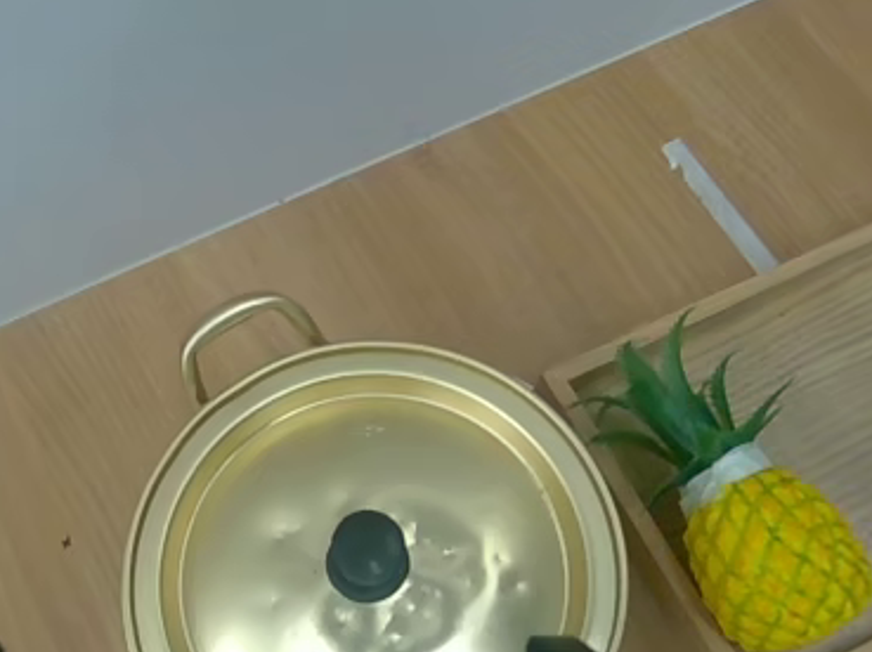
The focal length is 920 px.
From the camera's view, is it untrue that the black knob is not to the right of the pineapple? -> no
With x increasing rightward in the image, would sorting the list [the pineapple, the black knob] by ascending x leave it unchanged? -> no
